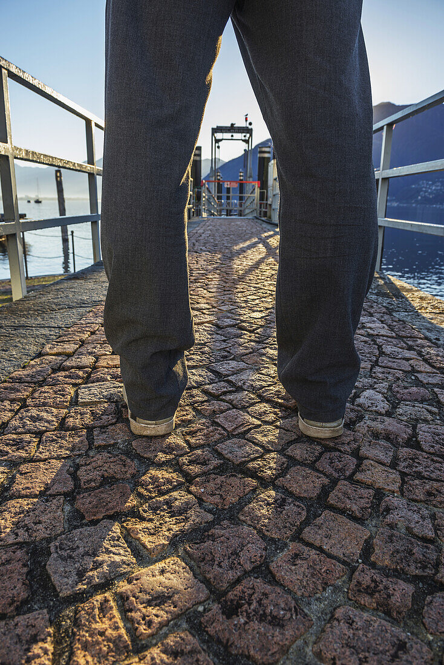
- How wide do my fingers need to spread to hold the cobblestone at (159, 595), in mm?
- 93 mm
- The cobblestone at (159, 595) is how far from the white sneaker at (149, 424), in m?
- 0.277 m
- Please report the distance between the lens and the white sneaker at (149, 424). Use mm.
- 888 mm
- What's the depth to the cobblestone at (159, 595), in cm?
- 67.0 cm
